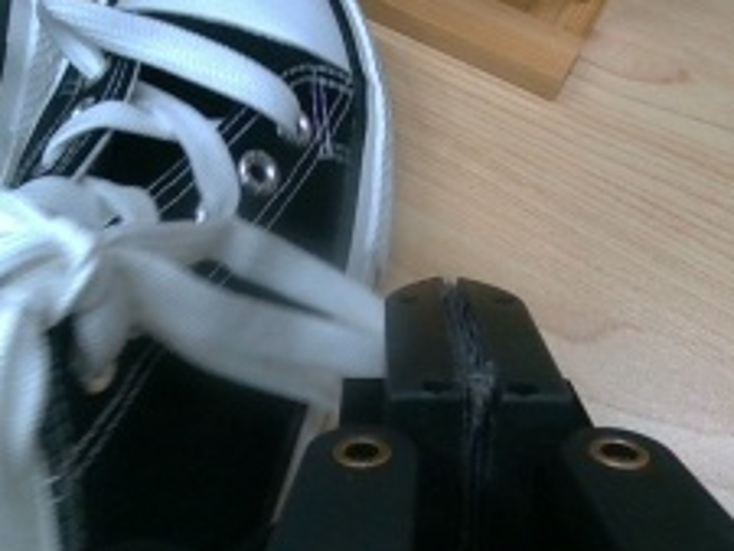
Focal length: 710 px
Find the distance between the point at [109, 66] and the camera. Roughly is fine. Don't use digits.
Seventeen centimetres

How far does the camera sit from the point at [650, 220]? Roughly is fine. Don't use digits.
Twenty-one centimetres

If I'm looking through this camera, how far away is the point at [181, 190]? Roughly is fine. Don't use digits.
Fifteen centimetres

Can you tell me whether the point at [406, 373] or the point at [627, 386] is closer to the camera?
The point at [406, 373]

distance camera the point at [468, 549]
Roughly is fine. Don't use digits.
Eight centimetres

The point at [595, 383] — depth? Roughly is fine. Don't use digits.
Nineteen centimetres

